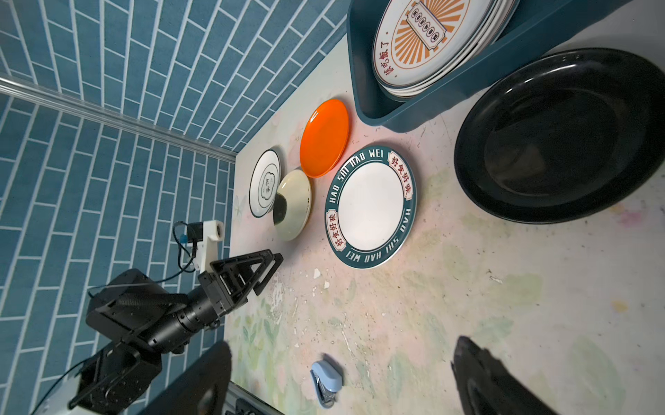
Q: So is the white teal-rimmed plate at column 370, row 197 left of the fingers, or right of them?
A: Right
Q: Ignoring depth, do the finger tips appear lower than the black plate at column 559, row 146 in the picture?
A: Yes
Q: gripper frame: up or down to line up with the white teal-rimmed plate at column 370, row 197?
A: Down
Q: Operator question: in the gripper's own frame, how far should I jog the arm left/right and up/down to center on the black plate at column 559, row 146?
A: Right by 20.7 cm; up by 4.6 cm
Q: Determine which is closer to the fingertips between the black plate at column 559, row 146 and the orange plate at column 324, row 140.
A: The black plate
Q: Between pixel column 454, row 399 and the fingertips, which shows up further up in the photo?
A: The fingertips
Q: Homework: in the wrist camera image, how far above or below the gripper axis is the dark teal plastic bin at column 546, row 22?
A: Up by 13.4 cm
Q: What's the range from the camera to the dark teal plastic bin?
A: Approx. 18.8 cm
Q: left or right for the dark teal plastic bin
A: Right
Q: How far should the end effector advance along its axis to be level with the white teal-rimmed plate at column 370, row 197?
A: Approx. 29.0 cm
